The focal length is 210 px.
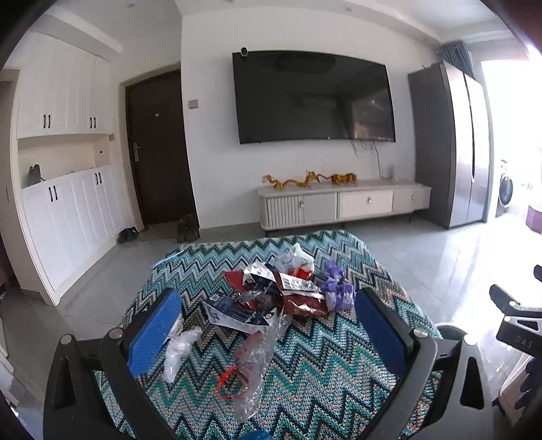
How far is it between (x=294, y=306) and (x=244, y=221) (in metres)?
1.689

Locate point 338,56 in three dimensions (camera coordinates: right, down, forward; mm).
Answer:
(670, -1643, 1396)

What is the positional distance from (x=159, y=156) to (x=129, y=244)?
112.4 centimetres

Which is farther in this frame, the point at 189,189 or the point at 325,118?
the point at 189,189

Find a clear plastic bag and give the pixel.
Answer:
[257,365]

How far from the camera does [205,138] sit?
166.3 centimetres

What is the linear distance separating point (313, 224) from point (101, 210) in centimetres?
222.0

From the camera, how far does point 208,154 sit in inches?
67.54

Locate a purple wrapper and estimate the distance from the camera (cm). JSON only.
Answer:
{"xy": [338, 290], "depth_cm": 34.2}

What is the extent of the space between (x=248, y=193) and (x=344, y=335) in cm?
166.0

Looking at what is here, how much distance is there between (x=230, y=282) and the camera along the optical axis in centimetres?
36.8

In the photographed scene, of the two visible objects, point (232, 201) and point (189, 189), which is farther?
point (189, 189)

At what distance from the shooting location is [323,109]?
1.598 m

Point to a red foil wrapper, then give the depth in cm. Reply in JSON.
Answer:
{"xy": [301, 301], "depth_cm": 31.0}

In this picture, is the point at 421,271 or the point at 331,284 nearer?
the point at 331,284

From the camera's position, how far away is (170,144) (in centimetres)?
217.6

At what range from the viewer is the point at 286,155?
1.748m

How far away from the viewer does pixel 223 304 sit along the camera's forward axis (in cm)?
32.8

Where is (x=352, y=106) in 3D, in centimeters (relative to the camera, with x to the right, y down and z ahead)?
(78.9, -114.8, 160.0)

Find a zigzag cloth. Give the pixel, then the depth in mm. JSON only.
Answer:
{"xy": [322, 372], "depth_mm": 235}

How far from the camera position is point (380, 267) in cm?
44.9
